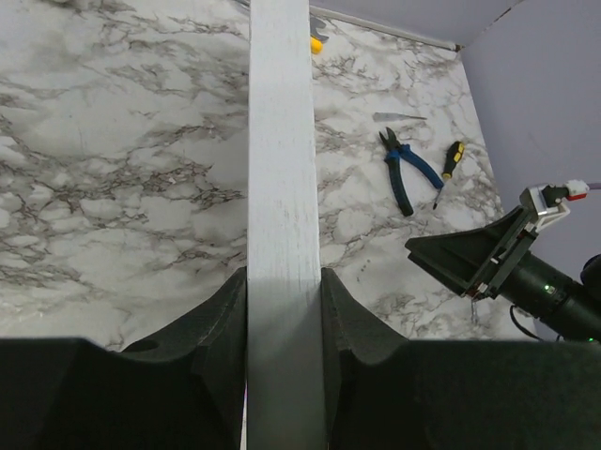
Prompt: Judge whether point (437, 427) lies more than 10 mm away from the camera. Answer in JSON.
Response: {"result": true}

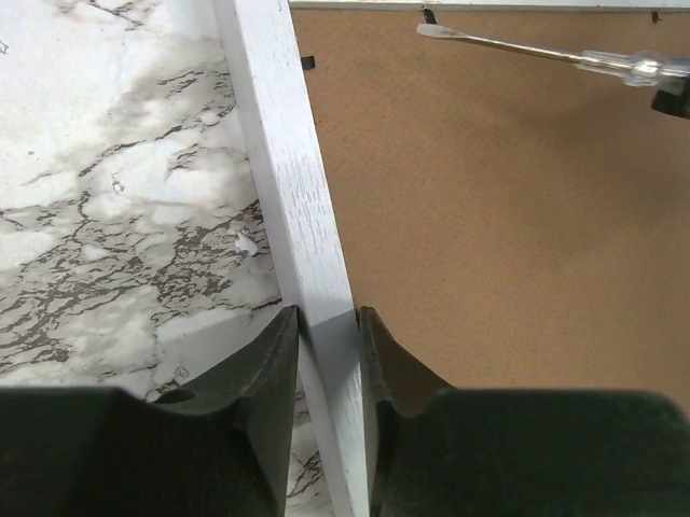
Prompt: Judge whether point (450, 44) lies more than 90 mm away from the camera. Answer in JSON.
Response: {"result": true}

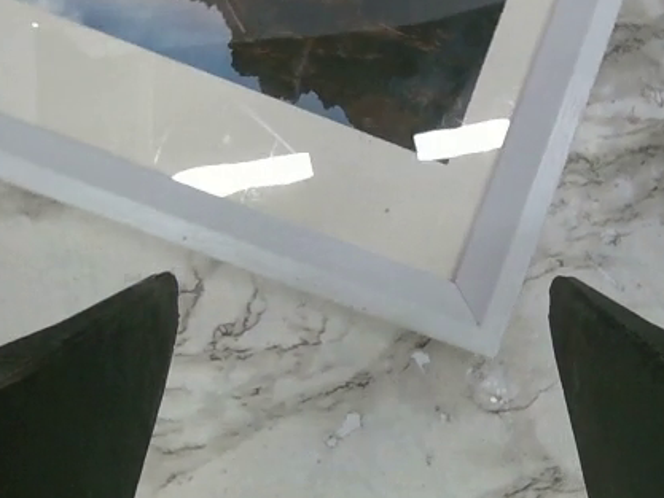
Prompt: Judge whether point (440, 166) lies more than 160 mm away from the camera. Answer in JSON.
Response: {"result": true}

